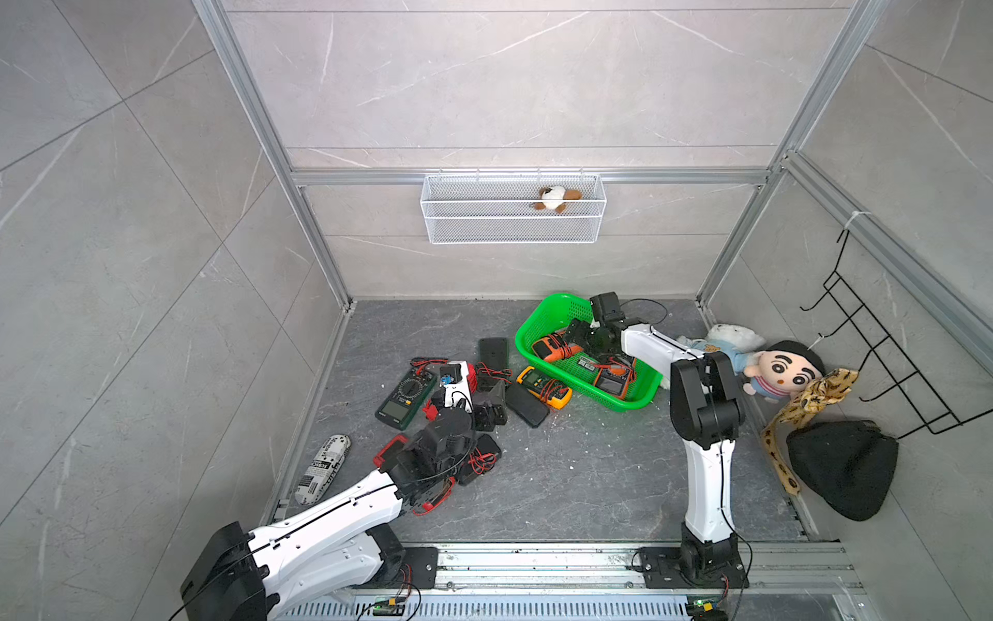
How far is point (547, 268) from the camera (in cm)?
117.2
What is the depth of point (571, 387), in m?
0.975
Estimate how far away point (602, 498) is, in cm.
83.9
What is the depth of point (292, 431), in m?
0.994
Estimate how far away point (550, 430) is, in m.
0.940
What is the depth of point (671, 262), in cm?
115.7
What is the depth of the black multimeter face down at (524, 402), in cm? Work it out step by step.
Opposite edges: (506, 384), (542, 420)
True size ≈ 12.8 cm
Size in the image = √((542 - 506)² + (420 - 384)²) = 51 px
Focal length ≈ 380 px
Distance = focal length × true size / size in the image = 380 × 12.8 / 51 = 95.4 cm
